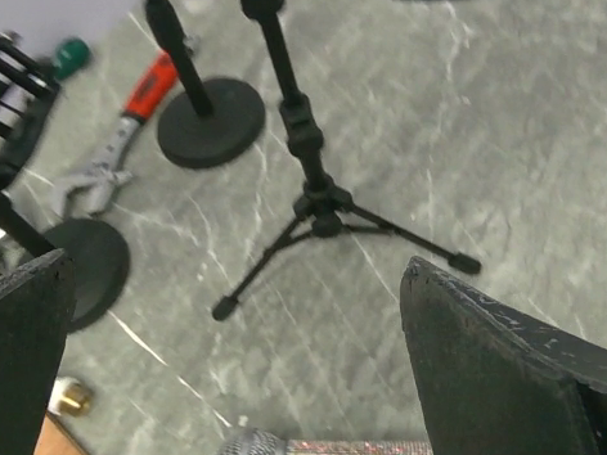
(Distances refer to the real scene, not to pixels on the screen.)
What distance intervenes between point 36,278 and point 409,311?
89 mm

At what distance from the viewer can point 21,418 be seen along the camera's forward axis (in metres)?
0.113

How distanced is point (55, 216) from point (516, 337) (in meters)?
0.506

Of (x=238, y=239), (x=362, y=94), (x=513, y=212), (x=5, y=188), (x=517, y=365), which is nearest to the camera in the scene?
(x=517, y=365)

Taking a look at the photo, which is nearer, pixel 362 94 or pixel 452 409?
pixel 452 409

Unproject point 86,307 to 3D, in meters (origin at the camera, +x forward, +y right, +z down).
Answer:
(0.448, -0.179, 0.066)

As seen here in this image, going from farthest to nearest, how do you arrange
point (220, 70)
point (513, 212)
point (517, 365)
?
point (220, 70)
point (513, 212)
point (517, 365)

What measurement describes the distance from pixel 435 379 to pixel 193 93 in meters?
0.423

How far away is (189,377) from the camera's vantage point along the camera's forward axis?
41.7 centimetres

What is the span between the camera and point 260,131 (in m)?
0.525

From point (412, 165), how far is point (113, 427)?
0.315m

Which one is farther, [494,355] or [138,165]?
[138,165]

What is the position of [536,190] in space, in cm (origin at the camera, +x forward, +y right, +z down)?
(44.5, 18.0, -2.9)

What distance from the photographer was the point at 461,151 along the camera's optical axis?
1.564ft

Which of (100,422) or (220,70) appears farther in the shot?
(220,70)

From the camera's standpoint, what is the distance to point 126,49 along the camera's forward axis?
0.631m

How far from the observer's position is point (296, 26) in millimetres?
597

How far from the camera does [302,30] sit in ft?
1.941

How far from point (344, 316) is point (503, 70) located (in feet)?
0.902

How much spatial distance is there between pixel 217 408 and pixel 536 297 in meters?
0.238

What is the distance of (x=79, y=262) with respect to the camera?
467 millimetres

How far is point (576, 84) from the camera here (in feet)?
1.608

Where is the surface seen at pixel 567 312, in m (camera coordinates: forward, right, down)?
(0.394, 0.179, 0.058)
